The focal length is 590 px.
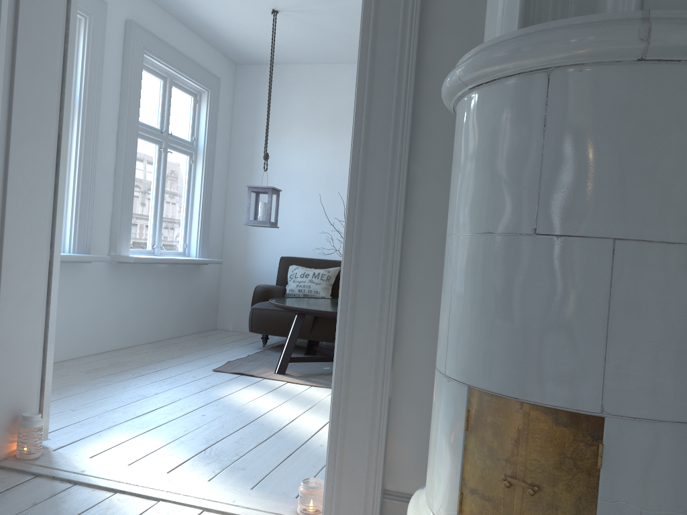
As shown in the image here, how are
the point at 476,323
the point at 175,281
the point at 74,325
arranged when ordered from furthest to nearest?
1. the point at 175,281
2. the point at 74,325
3. the point at 476,323

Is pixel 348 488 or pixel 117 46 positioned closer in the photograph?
pixel 348 488

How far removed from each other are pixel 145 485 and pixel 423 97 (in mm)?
1622

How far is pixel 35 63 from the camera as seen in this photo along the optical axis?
7.38 ft

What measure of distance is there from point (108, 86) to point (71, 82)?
6.93 ft

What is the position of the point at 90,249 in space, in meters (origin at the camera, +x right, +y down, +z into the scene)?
(-1.84, -0.14, 4.33)

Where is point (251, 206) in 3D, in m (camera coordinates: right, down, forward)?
(-0.73, -0.50, 4.76)

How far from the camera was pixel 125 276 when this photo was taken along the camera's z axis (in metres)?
4.75

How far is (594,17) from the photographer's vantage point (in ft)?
3.48

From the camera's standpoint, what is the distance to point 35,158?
89.9 inches

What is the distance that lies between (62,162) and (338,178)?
376 cm

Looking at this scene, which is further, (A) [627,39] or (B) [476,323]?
(B) [476,323]

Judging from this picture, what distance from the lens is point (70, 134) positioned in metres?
4.04

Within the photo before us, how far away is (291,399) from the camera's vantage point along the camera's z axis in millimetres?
3547

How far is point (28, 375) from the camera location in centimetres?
234

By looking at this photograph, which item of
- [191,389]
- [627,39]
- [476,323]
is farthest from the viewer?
[191,389]

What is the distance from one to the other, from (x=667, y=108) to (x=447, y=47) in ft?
2.81

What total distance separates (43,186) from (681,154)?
220 centimetres

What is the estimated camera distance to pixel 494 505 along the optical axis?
3.85 ft

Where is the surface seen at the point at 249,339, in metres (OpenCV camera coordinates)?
(-0.92, 0.69, 5.78)

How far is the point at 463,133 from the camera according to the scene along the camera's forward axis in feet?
4.36

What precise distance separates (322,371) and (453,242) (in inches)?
128

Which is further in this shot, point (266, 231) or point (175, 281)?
point (266, 231)
